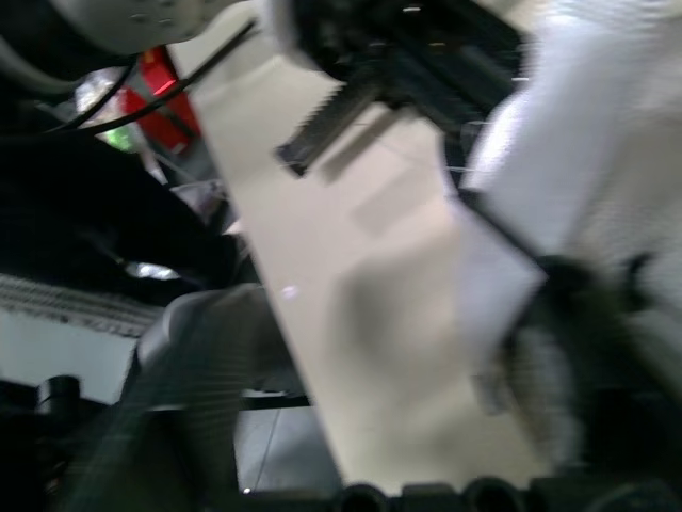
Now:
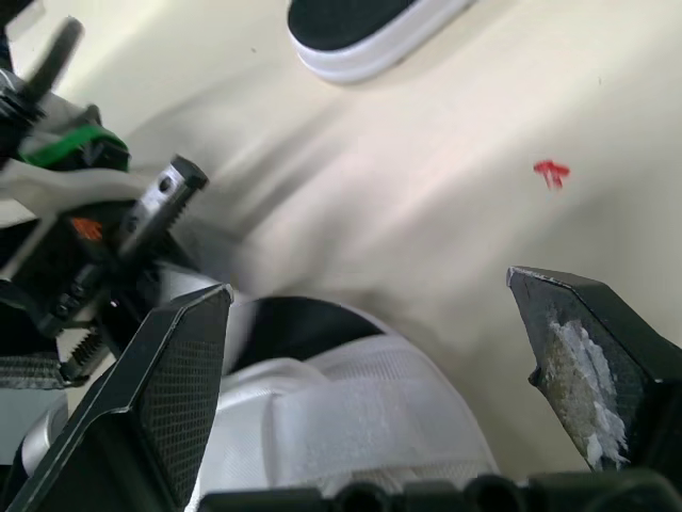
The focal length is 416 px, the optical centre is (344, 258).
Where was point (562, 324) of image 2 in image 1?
on the gripper
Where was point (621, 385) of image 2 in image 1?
on the gripper
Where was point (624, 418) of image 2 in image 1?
on the gripper
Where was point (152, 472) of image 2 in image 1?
on the gripper
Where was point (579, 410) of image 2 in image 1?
on the gripper
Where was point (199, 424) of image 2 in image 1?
on the gripper
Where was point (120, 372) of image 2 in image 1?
on the gripper
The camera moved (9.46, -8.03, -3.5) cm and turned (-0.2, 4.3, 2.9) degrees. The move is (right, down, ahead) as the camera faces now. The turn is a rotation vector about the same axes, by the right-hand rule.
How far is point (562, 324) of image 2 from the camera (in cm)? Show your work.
Same point in image 1: it moves with the camera, so can't triangulate
Depth ≈ 7.8 cm
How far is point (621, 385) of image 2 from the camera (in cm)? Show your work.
Same point in image 1: it moves with the camera, so can't triangulate
Depth ≈ 6.3 cm
